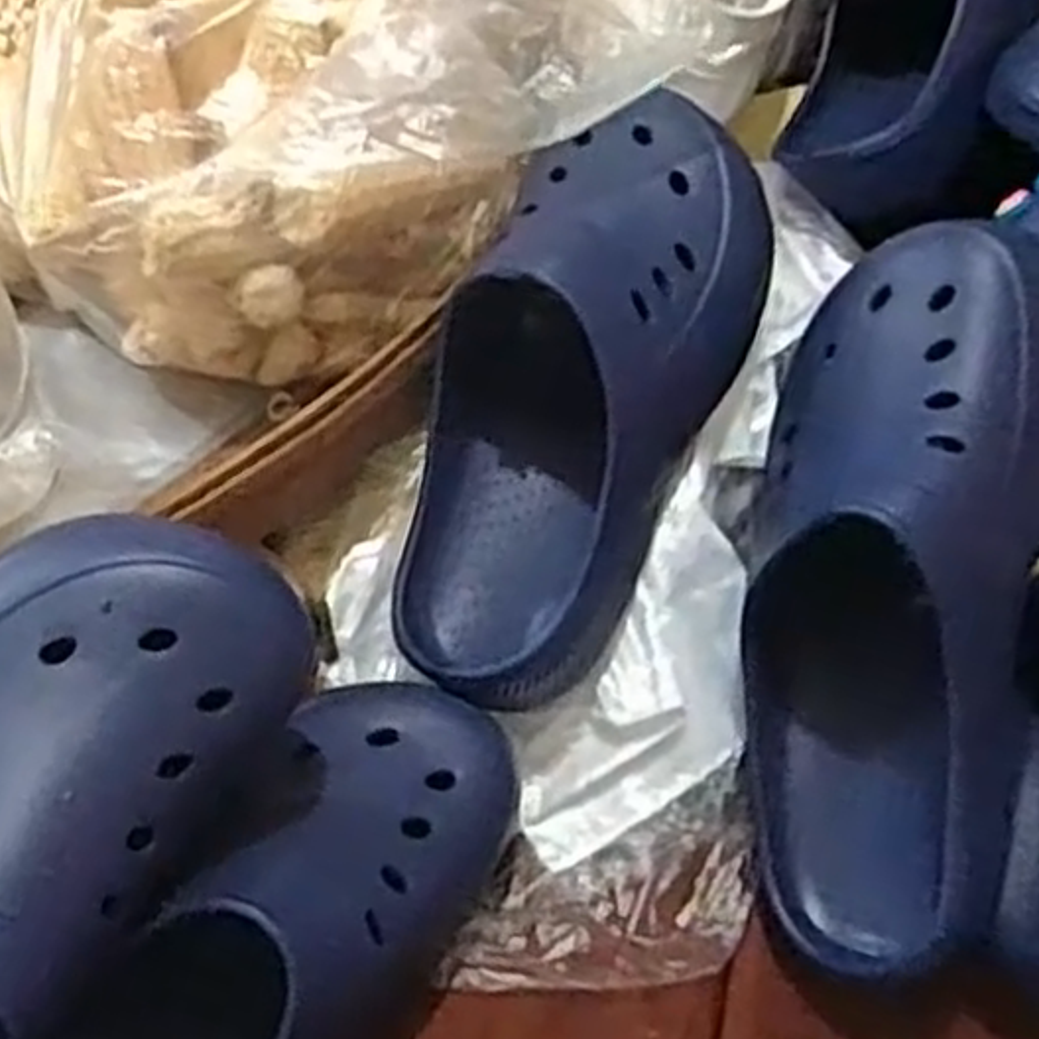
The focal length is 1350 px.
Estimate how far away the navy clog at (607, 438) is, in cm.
56.5
